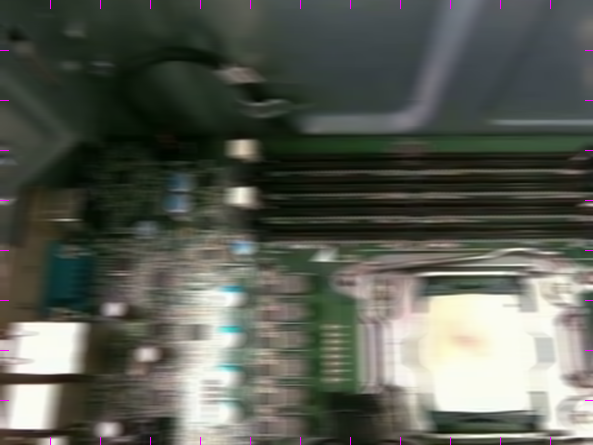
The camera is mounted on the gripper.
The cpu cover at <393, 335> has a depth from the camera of one hundred eighty millimetres.
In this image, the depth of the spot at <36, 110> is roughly one hundred forty-three millimetres.
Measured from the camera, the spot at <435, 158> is two hundred two millimetres away.
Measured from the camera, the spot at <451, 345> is one hundred seventy-six millimetres away.
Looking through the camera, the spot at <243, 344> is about one hundred eighty-eight millimetres away.
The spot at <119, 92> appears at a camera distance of one hundred sixty-nine millimetres.
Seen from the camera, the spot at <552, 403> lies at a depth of one hundred sixty-eight millimetres.
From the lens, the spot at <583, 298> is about one hundred eighty-four millimetres away.
